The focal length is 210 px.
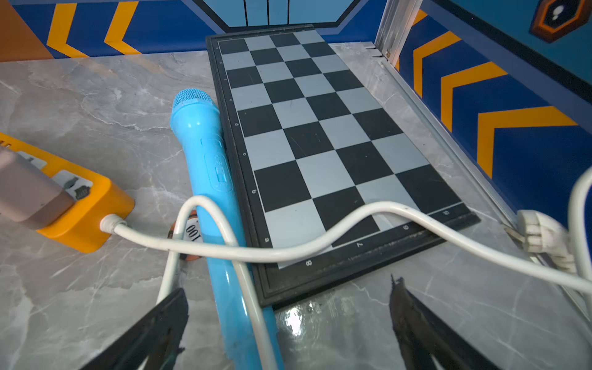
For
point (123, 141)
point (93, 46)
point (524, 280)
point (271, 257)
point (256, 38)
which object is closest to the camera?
point (271, 257)

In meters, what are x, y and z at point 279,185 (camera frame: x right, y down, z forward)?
(-0.008, 0.003, 0.157)

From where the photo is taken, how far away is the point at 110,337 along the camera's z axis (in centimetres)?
13.3

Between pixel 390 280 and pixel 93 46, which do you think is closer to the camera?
pixel 390 280

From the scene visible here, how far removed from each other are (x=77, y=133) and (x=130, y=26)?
209 millimetres

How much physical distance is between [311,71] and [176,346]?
25.5 centimetres

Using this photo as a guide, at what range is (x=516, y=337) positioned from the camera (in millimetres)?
141

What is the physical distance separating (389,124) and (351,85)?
0.213 feet

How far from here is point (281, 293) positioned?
11.6cm

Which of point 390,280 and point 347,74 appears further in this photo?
point 347,74

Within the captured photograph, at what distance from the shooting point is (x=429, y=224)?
13.5 cm

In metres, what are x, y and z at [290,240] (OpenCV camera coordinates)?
(0.001, 0.036, 0.133)

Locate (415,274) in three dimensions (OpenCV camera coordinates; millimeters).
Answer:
(97, 68, 160)

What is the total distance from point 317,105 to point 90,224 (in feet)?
0.676

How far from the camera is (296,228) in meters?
0.138

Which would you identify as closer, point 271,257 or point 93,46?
point 271,257

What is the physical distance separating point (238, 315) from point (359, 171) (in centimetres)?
12.5

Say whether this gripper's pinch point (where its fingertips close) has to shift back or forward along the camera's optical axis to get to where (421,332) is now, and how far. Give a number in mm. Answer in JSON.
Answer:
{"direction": "back", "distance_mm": 19}

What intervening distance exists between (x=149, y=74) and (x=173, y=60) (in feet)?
0.146

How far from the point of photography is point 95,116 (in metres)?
0.247

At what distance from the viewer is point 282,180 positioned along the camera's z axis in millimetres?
159

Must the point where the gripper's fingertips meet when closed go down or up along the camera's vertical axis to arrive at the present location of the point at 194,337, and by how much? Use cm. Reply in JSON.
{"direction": "down", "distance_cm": 4.4}

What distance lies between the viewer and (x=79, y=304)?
142 mm

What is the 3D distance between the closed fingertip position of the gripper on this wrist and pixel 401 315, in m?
0.049

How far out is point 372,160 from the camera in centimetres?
17.4

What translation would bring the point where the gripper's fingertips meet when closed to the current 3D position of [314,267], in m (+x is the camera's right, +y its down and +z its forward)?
(0.014, -0.002, 0.029)

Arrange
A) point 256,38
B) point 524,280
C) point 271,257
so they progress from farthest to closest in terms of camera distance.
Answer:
point 256,38 > point 524,280 > point 271,257
